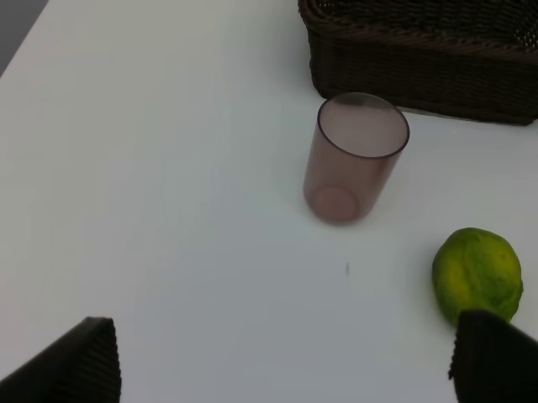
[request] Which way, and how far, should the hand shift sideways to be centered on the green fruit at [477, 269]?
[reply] right by 14.1 centimeters
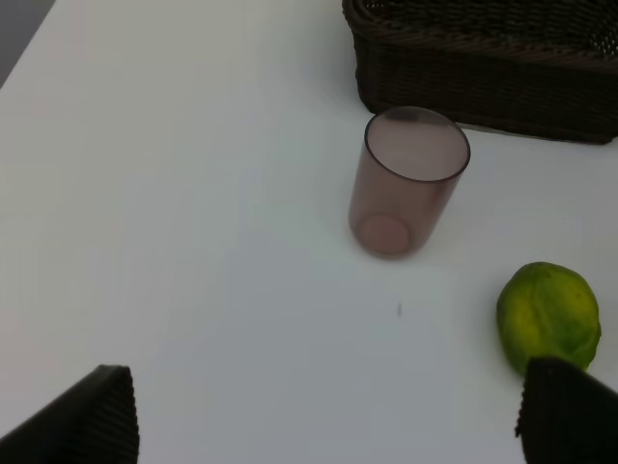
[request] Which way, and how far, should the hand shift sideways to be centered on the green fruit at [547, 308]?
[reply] right by 14.1 centimeters
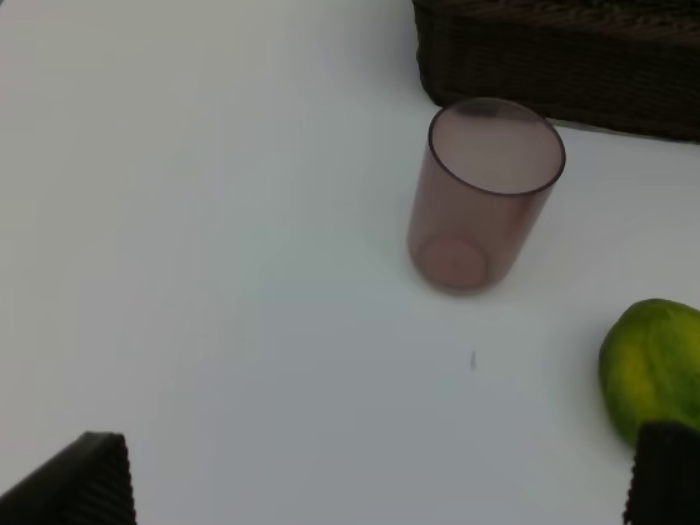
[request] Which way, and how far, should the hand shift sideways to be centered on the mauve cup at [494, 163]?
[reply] right by 6.8 centimeters
